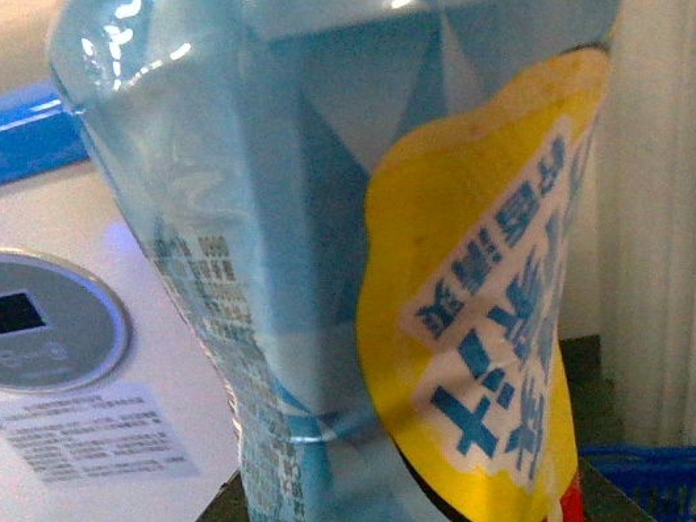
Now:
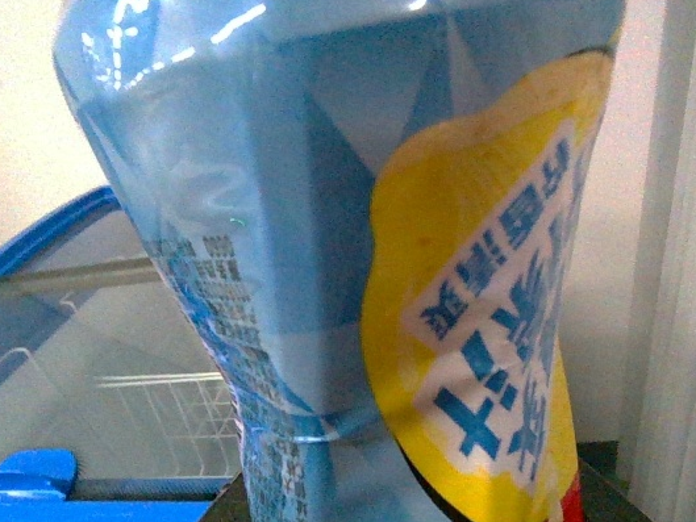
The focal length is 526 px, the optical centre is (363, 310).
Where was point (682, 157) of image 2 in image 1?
[627, 169]
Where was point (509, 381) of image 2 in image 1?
moved
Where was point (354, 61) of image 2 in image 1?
moved
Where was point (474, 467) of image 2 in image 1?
moved
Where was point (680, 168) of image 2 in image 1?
[627, 180]
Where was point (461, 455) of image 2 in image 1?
moved
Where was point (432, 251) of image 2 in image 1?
moved
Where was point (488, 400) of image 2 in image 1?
moved
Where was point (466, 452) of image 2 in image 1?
moved
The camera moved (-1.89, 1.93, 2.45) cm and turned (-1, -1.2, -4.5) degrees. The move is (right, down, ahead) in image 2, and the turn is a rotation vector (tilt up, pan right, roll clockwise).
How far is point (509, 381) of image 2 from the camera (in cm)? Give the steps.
Same point in image 1: it moved, so can't triangulate
Depth by eye ≈ 6.2 cm
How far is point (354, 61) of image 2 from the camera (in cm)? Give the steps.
Same point in image 1: it moved, so can't triangulate
Depth by eye ≈ 4.7 cm
